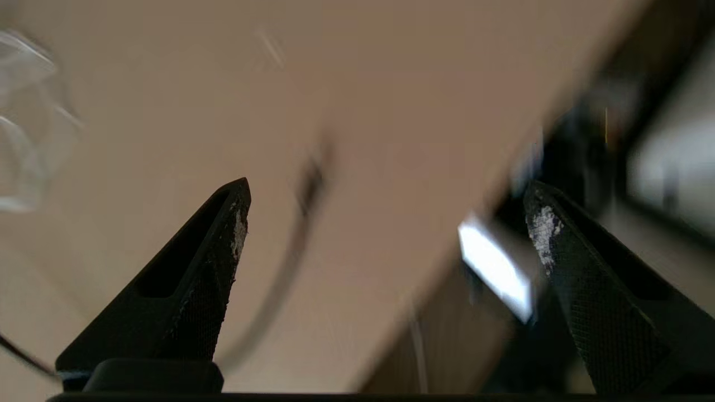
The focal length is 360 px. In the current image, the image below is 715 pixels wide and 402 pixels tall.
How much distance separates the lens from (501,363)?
29.0 centimetres

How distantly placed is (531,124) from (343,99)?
14.2cm

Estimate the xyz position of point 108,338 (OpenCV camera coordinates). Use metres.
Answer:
(-0.046, 0.024, 0.067)

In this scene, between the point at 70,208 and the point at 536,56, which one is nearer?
the point at 536,56

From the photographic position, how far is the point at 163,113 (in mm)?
301

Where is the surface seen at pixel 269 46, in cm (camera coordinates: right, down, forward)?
(-7.0, -12.9, 28.9)

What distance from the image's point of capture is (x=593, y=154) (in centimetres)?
27.6

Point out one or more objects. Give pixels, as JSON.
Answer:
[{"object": "blurred ethernet cable", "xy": [310, 183]}]

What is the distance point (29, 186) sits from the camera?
31.5cm

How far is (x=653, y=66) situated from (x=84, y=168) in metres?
0.461

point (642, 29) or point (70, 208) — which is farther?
point (70, 208)

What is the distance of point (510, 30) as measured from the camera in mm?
267

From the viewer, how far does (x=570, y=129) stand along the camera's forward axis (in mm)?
275

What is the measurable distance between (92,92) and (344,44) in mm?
216

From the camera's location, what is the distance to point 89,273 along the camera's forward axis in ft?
1.038

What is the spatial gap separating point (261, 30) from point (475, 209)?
218 millimetres

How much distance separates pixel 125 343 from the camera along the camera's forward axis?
0.216ft
